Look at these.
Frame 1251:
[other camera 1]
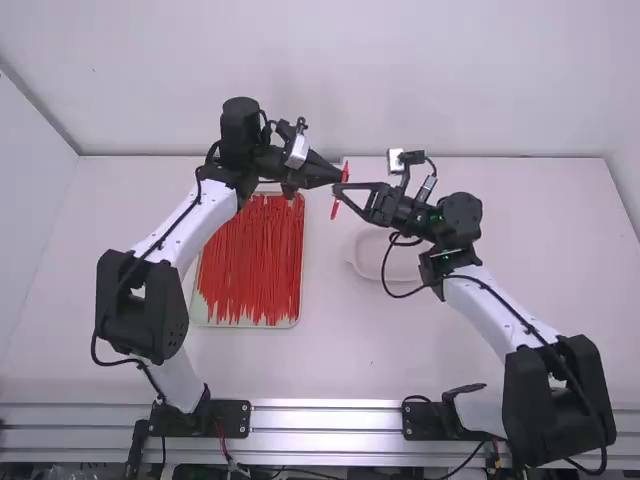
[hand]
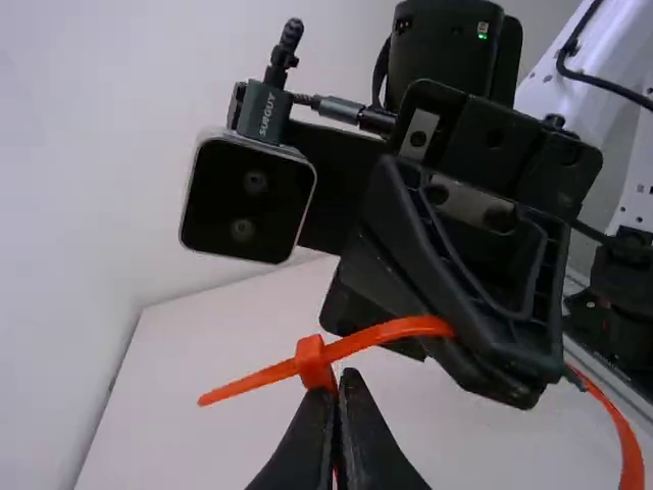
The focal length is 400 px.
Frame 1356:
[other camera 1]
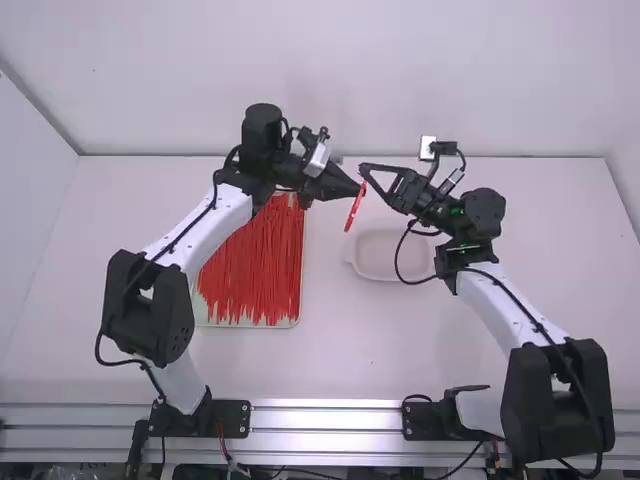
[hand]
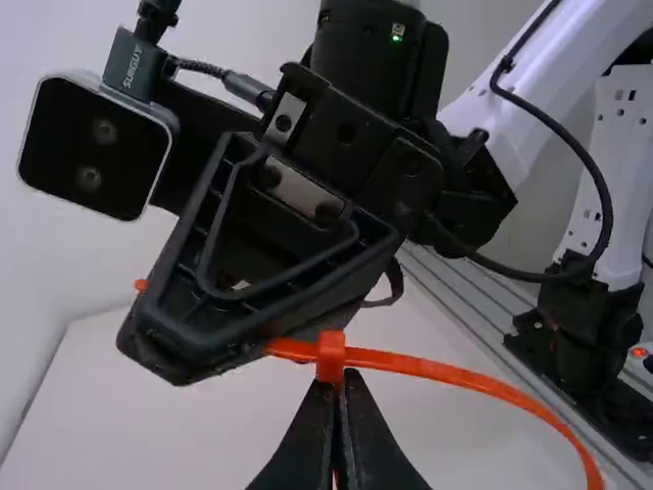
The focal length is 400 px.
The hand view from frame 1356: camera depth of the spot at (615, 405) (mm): 426
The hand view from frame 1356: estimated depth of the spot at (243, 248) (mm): 132
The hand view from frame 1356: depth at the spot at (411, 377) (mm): 564
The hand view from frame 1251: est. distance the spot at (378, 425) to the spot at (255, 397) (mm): 569
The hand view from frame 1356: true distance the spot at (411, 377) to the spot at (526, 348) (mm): 159
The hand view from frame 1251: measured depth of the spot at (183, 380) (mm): 657
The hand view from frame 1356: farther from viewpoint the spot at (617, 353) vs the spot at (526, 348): spot at (526, 348)
